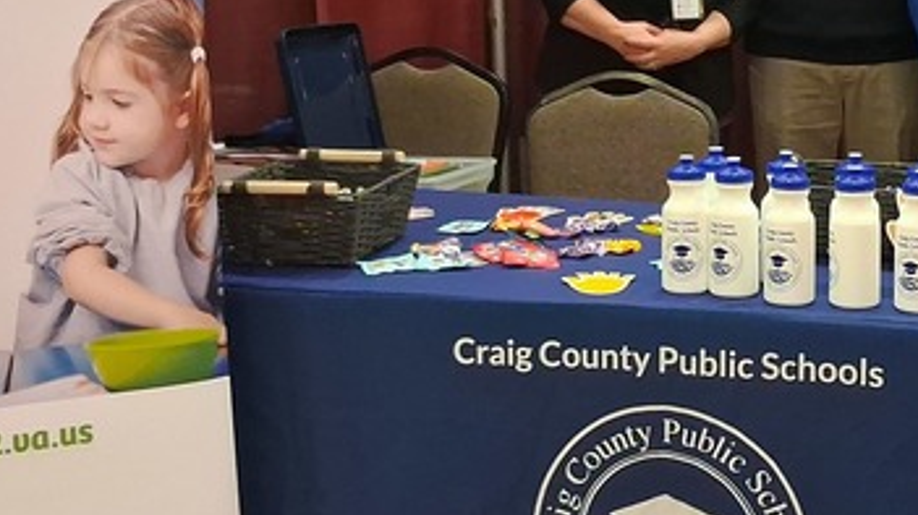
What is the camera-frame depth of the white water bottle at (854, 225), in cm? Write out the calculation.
Opposite edges: (856, 157), (854, 310)
Real size across the view ≈ 22.4 cm
Apparent size = sqrt((856 - 854)^2 + (310 - 157)^2) = 153 px
Focal length ≈ 2090 px
Distance = focal length * real size / apparent size = 2090 * 22.4 / 153 = 306.0 cm
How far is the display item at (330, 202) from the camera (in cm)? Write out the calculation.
Opposite edges: (216, 201), (415, 197)
Real size across the view ≈ 32.0 cm
Apparent size = sqrt((415 - 216)^2 + (201 - 197)^2) = 199 px
Distance = focal length * real size / apparent size = 2090 * 32.0 / 199 = 336.1 cm
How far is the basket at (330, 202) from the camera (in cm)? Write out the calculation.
Opposite edges: (216, 201), (415, 197)
Real size across the view ≈ 32.0 cm
Apparent size = sqrt((415 - 216)^2 + (201 - 197)^2) = 199 px
Distance = focal length * real size / apparent size = 2090 * 32.0 / 199 = 336.1 cm
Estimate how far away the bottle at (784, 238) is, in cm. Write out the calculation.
Opposite edges: (787, 151), (787, 307)
Real size across the view ≈ 22.9 cm
Apparent size = 307 - 151 = 156 px
Distance = focal length * real size / apparent size = 2090 * 22.9 / 156 = 306.8 cm
